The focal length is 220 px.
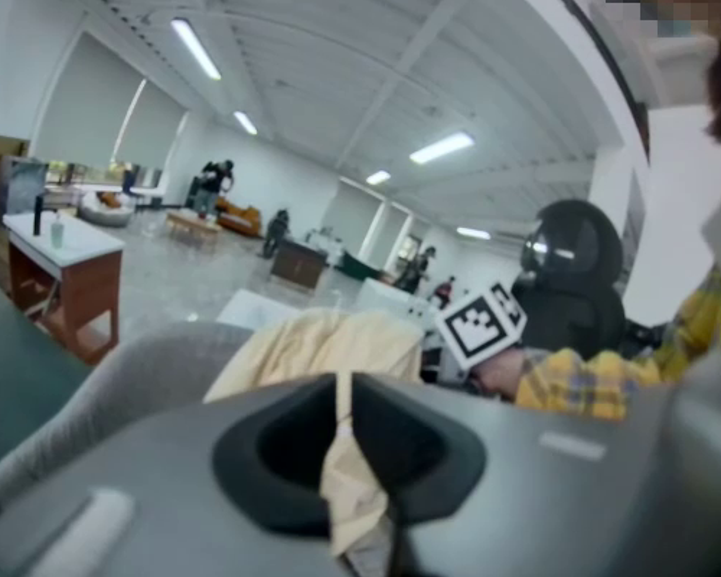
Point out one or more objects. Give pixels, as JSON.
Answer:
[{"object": "clothing", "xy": [309, 351]}]

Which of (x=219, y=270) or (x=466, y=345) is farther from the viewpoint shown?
(x=219, y=270)

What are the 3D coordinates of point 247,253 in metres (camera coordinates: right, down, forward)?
(-2.232, -0.674, 3.904)

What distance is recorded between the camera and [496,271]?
187.39 inches

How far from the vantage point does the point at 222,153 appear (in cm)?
419.0

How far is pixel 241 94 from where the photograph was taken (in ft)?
8.749

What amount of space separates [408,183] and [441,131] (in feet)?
8.030

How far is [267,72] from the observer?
6.583 feet

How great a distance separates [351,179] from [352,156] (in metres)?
0.590

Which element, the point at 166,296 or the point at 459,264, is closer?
the point at 166,296

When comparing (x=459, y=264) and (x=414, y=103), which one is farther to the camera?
(x=459, y=264)

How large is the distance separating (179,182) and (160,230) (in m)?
2.407

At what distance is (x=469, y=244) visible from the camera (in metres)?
5.433

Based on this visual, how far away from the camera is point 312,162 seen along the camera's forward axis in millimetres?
4697

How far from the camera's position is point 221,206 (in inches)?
180.48

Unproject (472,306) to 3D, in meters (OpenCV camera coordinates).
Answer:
(0.119, 0.021, 0.222)

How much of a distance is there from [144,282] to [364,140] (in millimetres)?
3946

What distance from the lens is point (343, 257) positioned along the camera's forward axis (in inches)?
208.57
